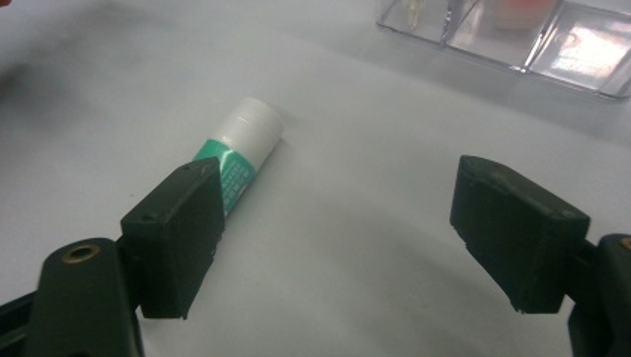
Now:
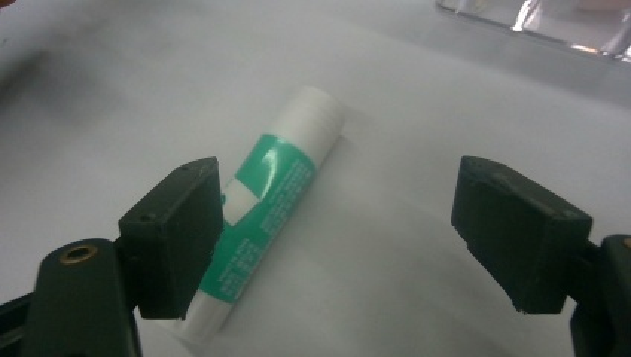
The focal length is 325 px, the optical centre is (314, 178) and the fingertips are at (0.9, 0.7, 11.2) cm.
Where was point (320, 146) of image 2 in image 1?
[258, 149]
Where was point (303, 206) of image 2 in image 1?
[246, 203]
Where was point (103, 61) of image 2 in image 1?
[78, 74]
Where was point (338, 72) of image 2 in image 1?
[285, 83]
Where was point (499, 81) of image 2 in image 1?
[425, 90]
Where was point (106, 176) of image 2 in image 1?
[78, 179]
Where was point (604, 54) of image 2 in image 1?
[517, 68]
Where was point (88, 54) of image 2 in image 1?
[65, 67]
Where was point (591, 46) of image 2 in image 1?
[506, 62]
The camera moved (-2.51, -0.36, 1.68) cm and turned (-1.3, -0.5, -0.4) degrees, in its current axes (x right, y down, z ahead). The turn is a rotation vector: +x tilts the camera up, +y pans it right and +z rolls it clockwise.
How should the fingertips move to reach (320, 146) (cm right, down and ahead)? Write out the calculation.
Match in image 1: (258, 149)
Lens distortion: small
With the camera's turn undone = (258, 149) rotated by (1.3, 0.5, 0.4) degrees = (261, 141)
Parallax in x = 261 − 320 = -59 px
Pixels from centre = 261 − 314 = -53 px
Depth = (focal length × move right − pixels from centre × move ahead) ÷ parallax = (325 × (-2.51) − (-53) × 1.68) ÷ (-59) = (-815.75 − (-89.04)) ÷ (-59) = -726.71 ÷ (-59) = 12.3 cm
Right of the camera = (x − centre x) × depth ÷ focal length = (320 − 314) × 12.3 ÷ 325 = 0.2 cm
Down from the camera = (y − centre y) × depth ÷ focal length = (146 − 178) × 12.3 ÷ 325 = -1.2 cm
Offset = (right, down, depth) − fingertips = (0.2, -1.2, 12.3) − (0.9, 0.7, 11.2) = (-0.7, -1.9, 1.1) cm
Between the fingers? no
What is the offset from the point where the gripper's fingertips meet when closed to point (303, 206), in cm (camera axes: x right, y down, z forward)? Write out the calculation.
Match in image 1: (246, 203)
Lens distortion: small
With the camera's turn undone = (246, 203) rotated by (1.3, 0.5, 0.4) degrees = (249, 195)
Parallax in x = 249 − 303 = -54 px
Pixels from centre = 249 − 314 = -65 px
Depth = (focal length × move right − pixels from centre × move ahead) ÷ parallax = (325 × (-2.51) − (-65) × 1.68) ÷ (-54) = (-815.75 − (-109.2)) ÷ (-54) = -706.55 ÷ (-54) = 13.1 cm
Right of the camera = (x − centre x) × depth ÷ focal length = (303 − 314) × 13.1 ÷ 325 = -0.4 cm
Down from the camera = (y − centre y) × depth ÷ focal length = (206 − 178) × 13.1 ÷ 325 = 1.1 cm
Offset = (right, down, depth) − fingertips = (-0.4, 1.1, 13.1) − (0.9, 0.7, 11.2) = (-1.3, 0.4, 1.9) cm
Between the fingers? no
